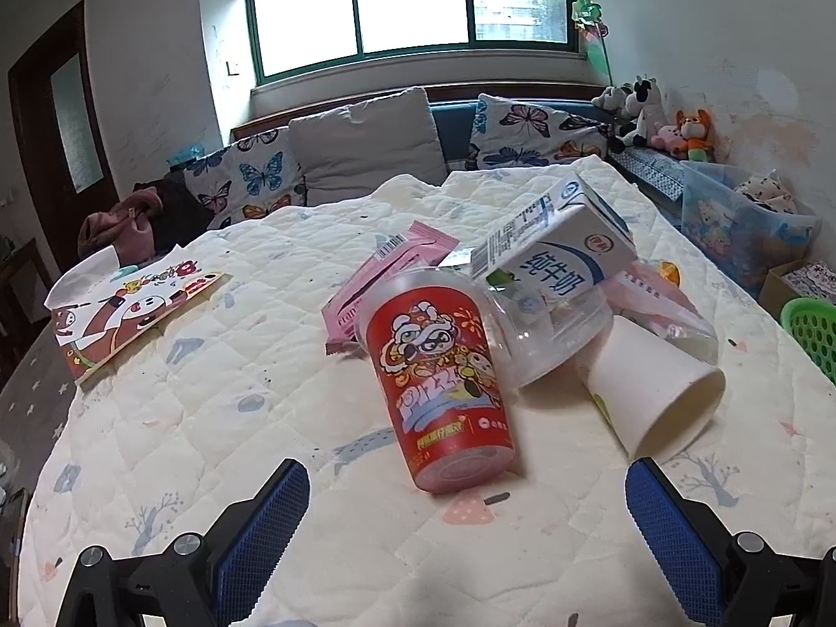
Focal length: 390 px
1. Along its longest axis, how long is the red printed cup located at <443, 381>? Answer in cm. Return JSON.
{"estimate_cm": 13.3}
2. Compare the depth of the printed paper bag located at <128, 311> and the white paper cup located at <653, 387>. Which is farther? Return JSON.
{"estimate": "printed paper bag"}
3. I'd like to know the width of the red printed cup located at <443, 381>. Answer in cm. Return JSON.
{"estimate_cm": 6.3}
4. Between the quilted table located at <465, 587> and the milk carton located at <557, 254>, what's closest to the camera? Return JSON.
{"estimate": "quilted table"}
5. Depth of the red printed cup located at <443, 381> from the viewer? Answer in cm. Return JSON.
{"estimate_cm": 19.7}
